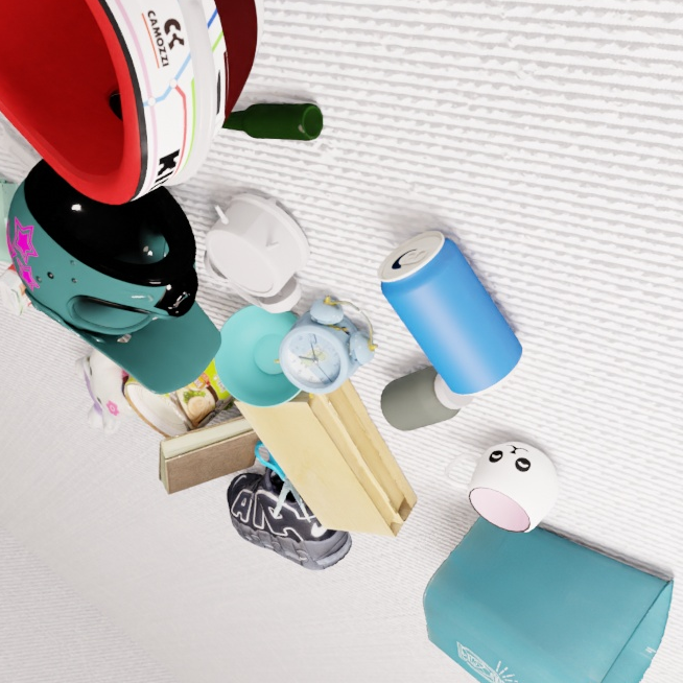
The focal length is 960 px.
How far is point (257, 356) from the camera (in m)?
1.118
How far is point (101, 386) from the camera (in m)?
1.417
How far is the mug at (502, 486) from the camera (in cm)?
102.9
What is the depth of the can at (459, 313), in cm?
88.2
